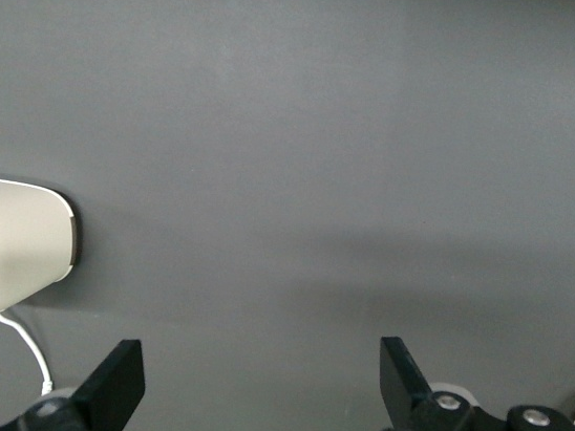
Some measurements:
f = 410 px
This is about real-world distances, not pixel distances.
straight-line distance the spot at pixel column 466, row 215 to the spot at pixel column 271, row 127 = 27 cm.
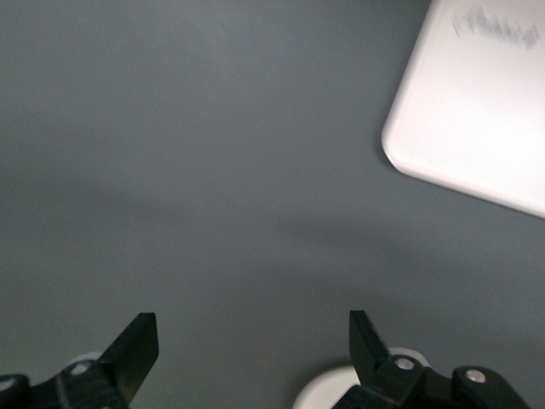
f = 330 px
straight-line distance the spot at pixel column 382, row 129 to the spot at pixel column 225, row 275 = 28 cm.
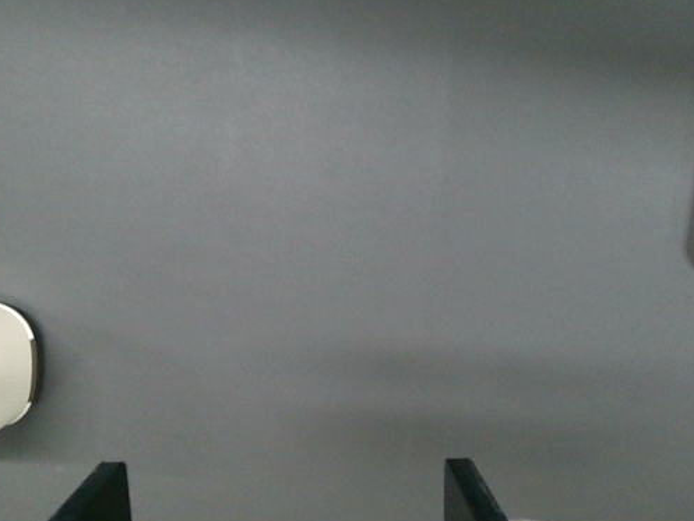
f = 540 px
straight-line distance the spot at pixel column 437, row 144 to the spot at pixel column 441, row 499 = 38 cm.
